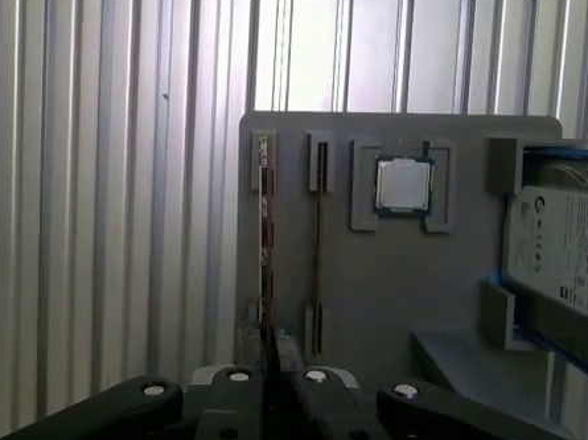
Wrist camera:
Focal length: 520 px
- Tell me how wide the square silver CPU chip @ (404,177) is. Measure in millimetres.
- Looks like 35 mm.
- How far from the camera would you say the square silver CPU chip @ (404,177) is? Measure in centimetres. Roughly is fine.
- Somewhere near 33 cm.
